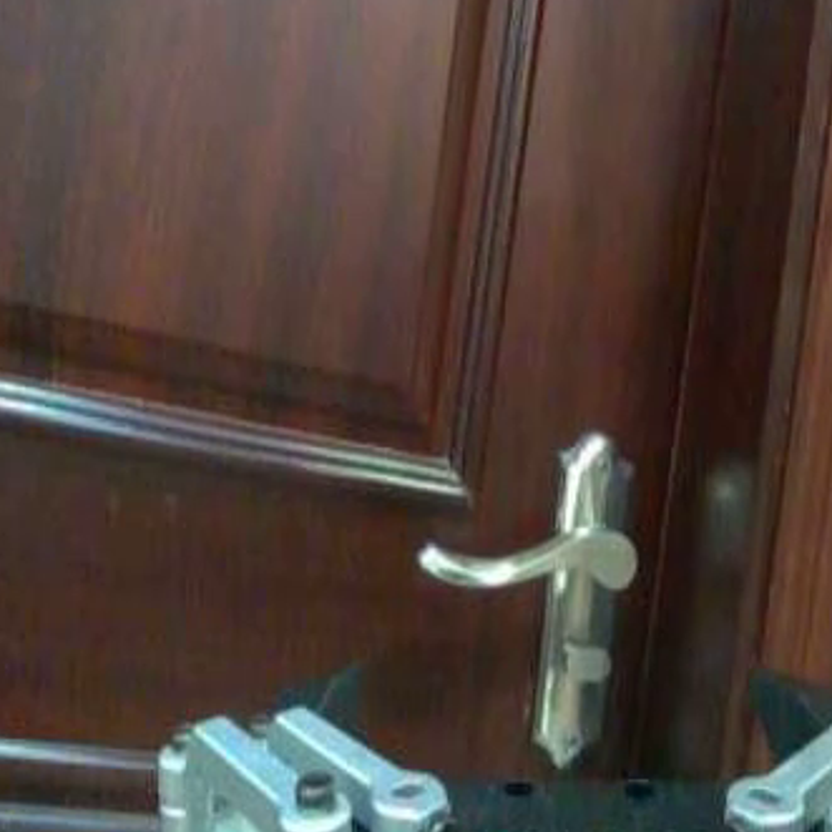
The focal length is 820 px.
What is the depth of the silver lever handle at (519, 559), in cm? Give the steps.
Physical span ≈ 12.6 cm
Opposite edges: (418, 559), (637, 559)
Span in the image = 637 - 418 = 219 px
Depth = focal length · physical span / span in the image = 820 · 12.6 / 219 = 47.2 cm
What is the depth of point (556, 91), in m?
0.487
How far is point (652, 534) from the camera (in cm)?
50.1
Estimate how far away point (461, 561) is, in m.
0.434
